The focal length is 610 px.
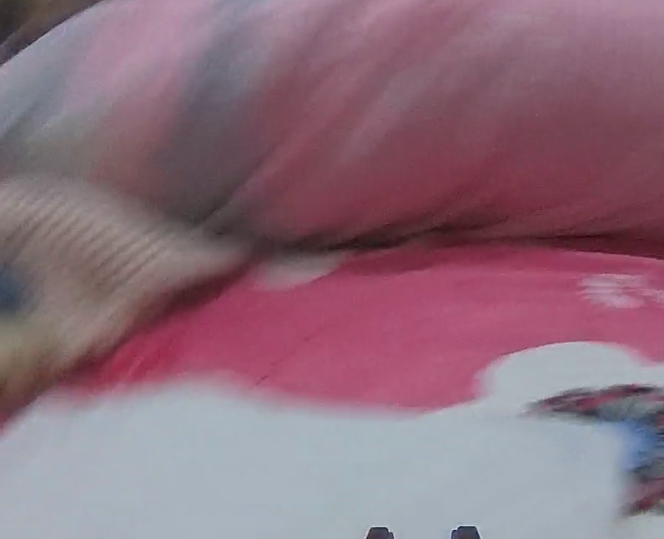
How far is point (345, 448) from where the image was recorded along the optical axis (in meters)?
0.275

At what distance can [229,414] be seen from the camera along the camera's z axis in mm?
322

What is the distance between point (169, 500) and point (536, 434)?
171mm

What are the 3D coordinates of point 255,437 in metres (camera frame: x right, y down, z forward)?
(-0.038, 0.081, 0.298)

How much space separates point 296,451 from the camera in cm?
28.0

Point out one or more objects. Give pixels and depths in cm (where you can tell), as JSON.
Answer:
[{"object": "white garment", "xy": [229, 481], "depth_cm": 27.0}, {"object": "pink sheet", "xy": [346, 340]}]

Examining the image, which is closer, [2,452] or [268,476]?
[268,476]

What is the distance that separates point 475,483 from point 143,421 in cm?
18.9

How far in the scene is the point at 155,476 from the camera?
11.20 inches

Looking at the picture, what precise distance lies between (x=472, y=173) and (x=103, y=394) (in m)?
0.304

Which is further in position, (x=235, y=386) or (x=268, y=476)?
(x=235, y=386)

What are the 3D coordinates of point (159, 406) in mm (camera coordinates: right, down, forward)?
(-99, 74, 341)

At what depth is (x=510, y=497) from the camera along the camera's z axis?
0.740 ft

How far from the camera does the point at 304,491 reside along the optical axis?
9.93 inches

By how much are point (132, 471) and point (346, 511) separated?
0.399 ft

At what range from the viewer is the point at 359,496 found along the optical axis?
24.0 cm

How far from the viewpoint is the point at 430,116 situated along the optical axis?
1.481 ft
